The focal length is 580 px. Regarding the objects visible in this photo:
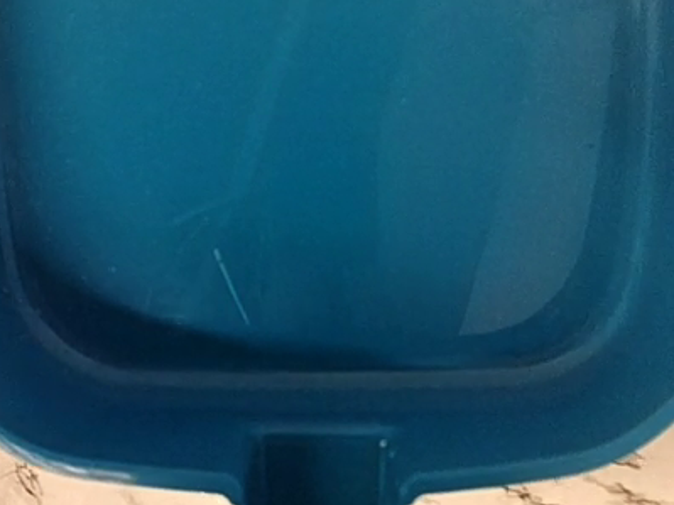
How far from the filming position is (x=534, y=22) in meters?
0.088

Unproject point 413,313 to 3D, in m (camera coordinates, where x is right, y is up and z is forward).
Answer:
(0.012, -0.009, 0.089)

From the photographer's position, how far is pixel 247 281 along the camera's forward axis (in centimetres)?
9.0

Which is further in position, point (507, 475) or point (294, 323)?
point (294, 323)

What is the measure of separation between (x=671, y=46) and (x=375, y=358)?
69 millimetres

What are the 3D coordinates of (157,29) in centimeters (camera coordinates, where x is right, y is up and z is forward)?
(-2.8, 3.6, 8.7)

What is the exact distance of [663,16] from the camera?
0.079 meters

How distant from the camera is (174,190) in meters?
0.089

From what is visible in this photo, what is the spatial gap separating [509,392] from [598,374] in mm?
14

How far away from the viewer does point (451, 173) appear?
0.295 ft

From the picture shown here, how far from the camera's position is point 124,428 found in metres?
0.072

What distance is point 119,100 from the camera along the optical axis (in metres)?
0.086

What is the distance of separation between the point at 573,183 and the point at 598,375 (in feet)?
0.100

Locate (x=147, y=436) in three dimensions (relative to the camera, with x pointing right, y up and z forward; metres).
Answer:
(-0.025, -0.024, 0.071)

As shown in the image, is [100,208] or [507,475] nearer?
[507,475]

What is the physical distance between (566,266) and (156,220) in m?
0.065

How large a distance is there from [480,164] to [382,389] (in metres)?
0.038

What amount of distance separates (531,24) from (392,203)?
0.038m

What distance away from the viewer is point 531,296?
89mm

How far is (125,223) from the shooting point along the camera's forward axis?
8.7 centimetres
